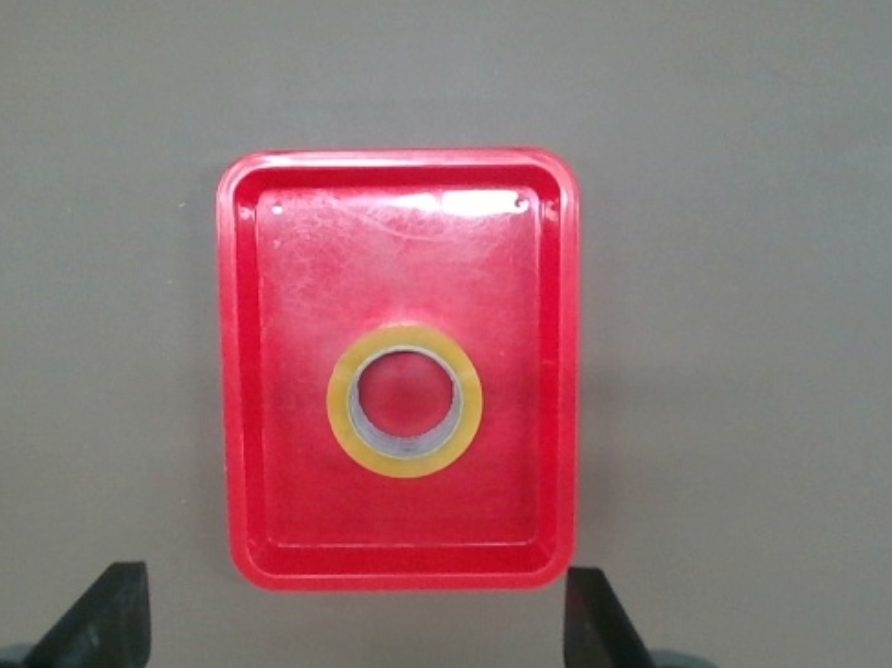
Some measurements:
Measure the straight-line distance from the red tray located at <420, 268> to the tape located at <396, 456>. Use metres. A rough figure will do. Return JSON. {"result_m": 0.14}
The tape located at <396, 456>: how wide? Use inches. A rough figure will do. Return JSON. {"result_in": 4}
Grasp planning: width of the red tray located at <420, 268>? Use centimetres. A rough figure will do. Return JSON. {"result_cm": 26}
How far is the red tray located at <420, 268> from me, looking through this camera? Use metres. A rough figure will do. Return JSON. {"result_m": 0.55}
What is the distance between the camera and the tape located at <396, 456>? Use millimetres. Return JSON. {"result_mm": 515}
